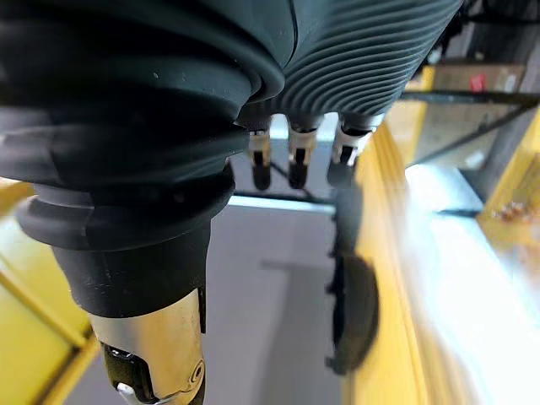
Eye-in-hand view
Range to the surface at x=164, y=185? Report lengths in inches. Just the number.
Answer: 2.3
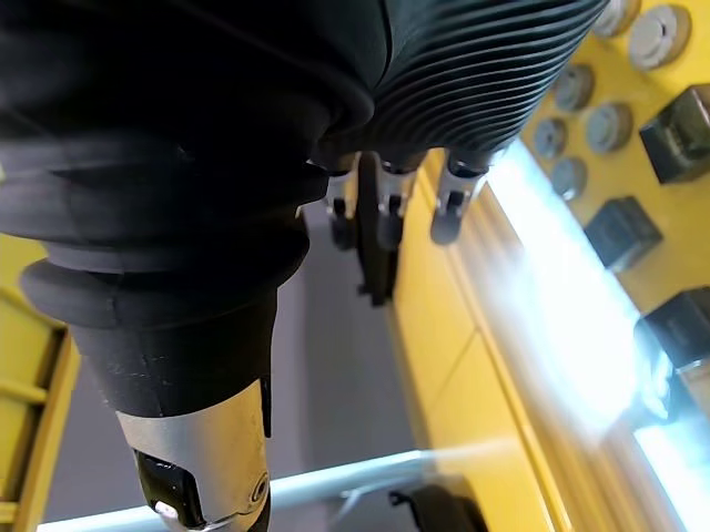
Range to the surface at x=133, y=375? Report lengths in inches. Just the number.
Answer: 2.7
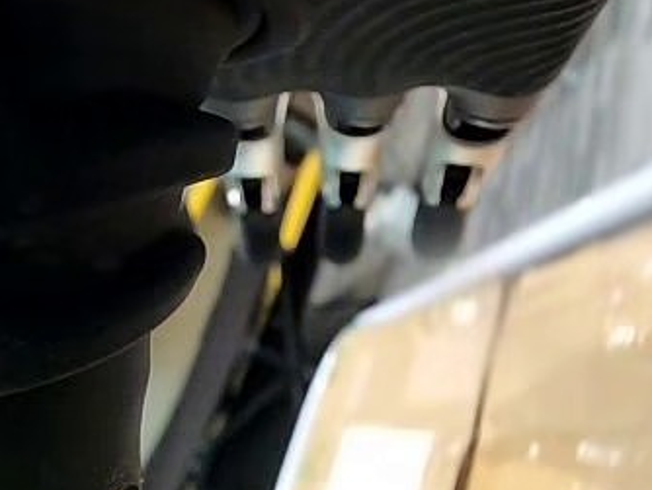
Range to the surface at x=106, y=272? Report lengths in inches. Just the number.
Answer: 2.4
